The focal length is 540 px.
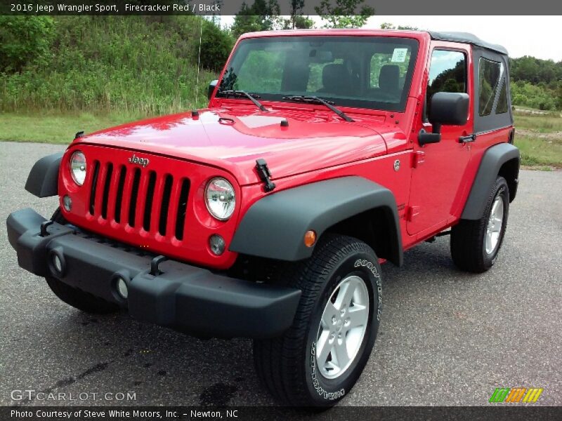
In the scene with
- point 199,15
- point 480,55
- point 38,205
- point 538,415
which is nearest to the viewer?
point 538,415

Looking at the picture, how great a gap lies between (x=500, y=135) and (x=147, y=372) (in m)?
3.61

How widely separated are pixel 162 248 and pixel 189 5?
3062cm

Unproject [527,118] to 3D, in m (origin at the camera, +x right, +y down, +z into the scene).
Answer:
(13.42, -5.03, 29.36)

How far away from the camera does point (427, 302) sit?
4137 mm

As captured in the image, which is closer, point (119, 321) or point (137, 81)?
point (119, 321)

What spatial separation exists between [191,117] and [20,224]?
120 cm

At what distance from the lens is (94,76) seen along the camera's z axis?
1917 cm

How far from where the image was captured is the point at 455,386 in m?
2.98

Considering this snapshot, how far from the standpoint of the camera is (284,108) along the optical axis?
3.68 metres

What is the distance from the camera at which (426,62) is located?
139 inches

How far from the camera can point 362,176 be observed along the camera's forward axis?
9.67 feet

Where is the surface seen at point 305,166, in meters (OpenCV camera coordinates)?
(0.12, -0.21, 2.61)

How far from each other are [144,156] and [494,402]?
2.22 metres

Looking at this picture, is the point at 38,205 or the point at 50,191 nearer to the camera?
the point at 50,191

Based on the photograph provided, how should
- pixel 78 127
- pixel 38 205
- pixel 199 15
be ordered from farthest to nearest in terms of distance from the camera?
pixel 199 15
pixel 78 127
pixel 38 205

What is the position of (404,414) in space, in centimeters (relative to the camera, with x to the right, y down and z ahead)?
(63, 103, 272)

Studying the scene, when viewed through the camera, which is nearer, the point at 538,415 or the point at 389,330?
the point at 538,415

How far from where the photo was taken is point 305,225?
87.0 inches

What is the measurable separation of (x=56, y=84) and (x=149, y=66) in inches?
286

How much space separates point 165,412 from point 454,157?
2.62 metres

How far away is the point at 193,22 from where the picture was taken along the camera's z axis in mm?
30672

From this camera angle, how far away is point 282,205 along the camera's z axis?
230cm
